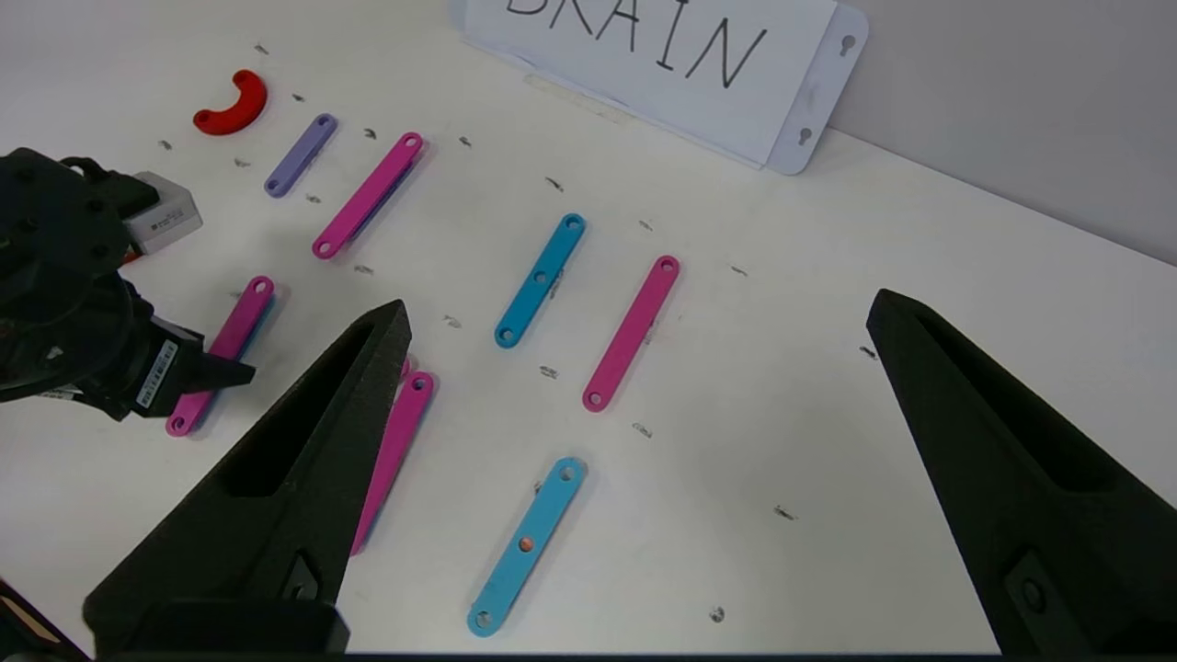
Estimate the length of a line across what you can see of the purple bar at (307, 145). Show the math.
Physical size ≈ 8.7 cm
Edge pixels: (270, 195), (331, 115)
Size in pixels = √((331 - 270)² + (195 - 115)²) = 101 px
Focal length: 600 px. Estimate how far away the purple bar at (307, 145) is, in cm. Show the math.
Depth = focal length · physical size / size in pixels = 600 · 8.7 / 101 = 51.7 cm
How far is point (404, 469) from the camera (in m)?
0.407
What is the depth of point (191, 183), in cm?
50.6
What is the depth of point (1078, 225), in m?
0.435
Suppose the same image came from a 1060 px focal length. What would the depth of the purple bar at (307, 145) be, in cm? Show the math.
Depth = focal length · physical size / size in pixels = 1060 · 8.7 / 101 = 91.3 cm
